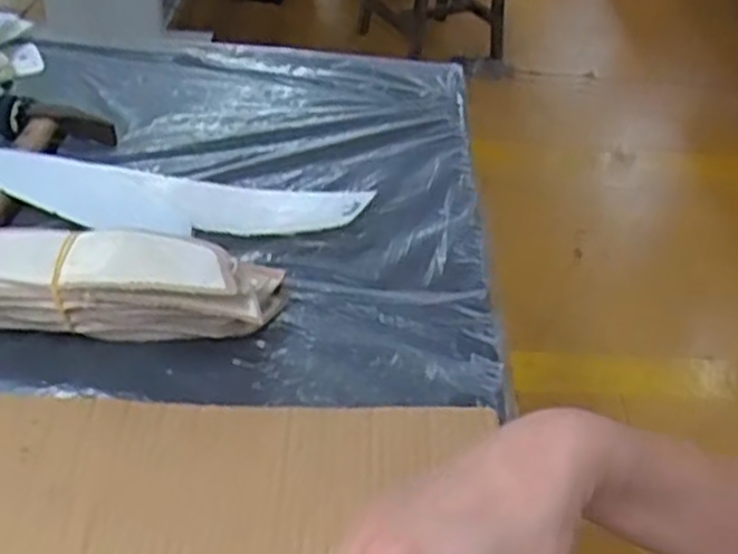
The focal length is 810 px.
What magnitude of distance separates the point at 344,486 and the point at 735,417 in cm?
132.9

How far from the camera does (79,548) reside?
0.375 meters

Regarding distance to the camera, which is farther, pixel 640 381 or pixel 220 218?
pixel 640 381

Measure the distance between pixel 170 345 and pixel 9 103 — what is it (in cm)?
28.2

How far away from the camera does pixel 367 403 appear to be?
442 millimetres

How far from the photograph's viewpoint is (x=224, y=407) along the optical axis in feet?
1.450

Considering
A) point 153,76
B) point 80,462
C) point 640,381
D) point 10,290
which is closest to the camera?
point 80,462

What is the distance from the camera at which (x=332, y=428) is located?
43.4 cm

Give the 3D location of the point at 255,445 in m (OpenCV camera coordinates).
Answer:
(-0.060, 0.089, 0.429)

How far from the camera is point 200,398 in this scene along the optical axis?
451mm

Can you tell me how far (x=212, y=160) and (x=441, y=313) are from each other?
237 millimetres

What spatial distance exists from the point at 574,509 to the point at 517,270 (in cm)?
165.2

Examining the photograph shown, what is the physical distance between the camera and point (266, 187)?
23.66 inches

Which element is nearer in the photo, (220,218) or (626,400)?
(220,218)

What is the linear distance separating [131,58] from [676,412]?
1.191 metres

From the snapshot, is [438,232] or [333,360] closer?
[333,360]

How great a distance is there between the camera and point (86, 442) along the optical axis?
0.417 m

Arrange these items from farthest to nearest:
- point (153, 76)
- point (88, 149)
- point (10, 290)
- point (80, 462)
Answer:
point (153, 76)
point (88, 149)
point (10, 290)
point (80, 462)

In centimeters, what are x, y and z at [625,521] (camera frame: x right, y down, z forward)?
(10.4, 9.9, 32.5)

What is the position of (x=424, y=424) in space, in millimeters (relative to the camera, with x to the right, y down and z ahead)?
(30, 79, 429)

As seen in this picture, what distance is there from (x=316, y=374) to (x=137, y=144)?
28.4cm

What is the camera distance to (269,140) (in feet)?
2.156

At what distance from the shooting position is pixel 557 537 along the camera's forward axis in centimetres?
28.4
